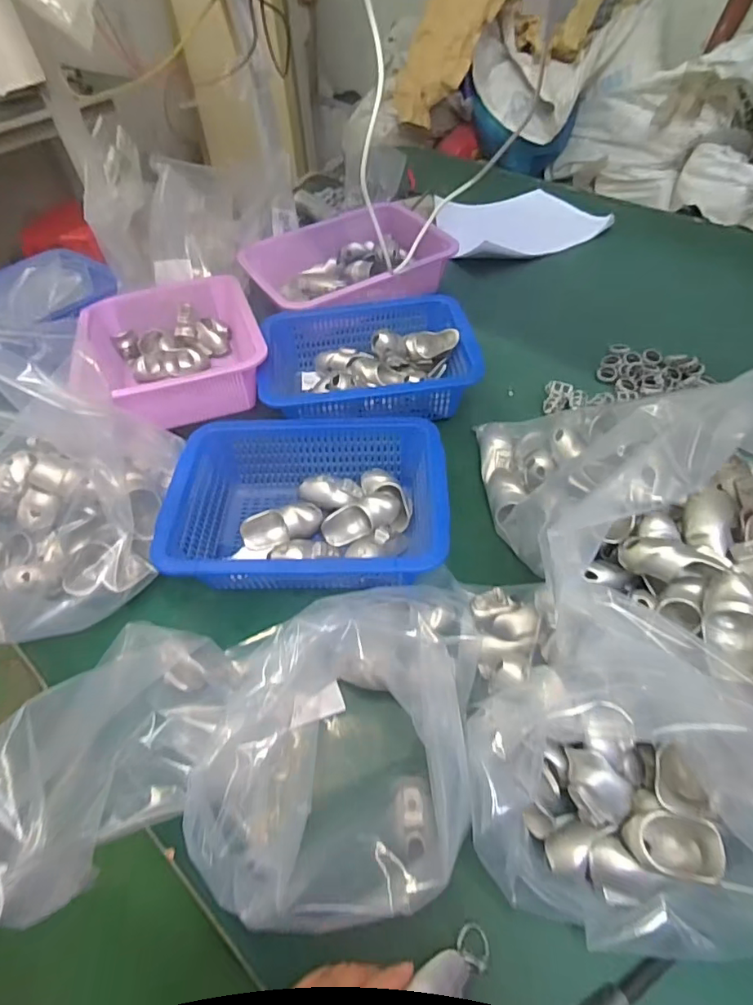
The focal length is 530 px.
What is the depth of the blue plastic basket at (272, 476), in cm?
55.3
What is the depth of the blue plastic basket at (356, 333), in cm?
68.6
